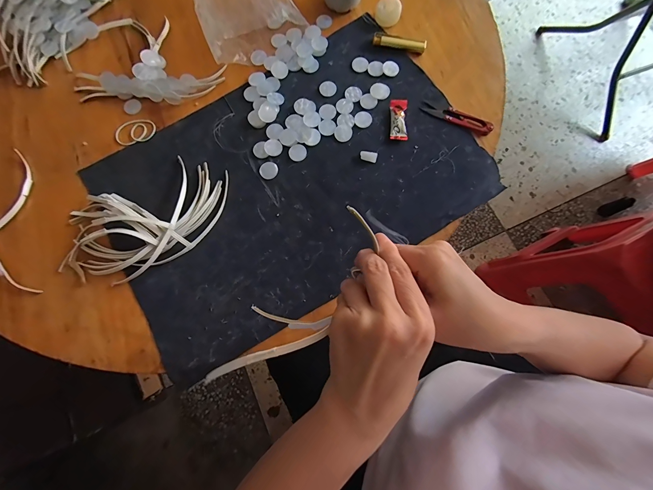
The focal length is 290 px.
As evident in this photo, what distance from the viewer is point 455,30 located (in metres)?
0.458

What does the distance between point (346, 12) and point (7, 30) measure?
0.507m

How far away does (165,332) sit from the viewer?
355mm

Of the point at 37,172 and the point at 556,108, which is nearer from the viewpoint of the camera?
the point at 37,172

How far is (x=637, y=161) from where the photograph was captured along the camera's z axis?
115.7 centimetres

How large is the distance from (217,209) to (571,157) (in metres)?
1.412

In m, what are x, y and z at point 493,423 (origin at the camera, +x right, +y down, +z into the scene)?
(0.128, 0.137, 0.218)

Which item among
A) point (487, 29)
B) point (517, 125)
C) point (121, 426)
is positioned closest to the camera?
point (487, 29)

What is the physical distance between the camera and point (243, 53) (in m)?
0.451

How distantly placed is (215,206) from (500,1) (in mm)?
1651

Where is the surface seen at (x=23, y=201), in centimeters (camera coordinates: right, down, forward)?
(-42.7, -6.2, 40.2)

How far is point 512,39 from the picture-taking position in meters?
1.271

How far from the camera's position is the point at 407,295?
0.626 ft

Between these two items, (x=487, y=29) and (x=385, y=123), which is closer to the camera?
(x=385, y=123)

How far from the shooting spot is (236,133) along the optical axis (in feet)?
1.375

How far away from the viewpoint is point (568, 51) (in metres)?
1.284

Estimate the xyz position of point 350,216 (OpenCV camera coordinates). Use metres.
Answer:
(0.033, -0.038, 0.383)

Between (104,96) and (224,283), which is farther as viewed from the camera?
(104,96)

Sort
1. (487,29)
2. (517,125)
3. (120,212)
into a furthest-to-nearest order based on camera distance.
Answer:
(517,125) → (487,29) → (120,212)

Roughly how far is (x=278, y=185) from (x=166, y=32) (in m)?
0.337

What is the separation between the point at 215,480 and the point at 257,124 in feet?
3.573

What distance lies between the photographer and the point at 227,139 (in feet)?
1.371

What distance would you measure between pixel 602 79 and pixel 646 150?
14.14 inches
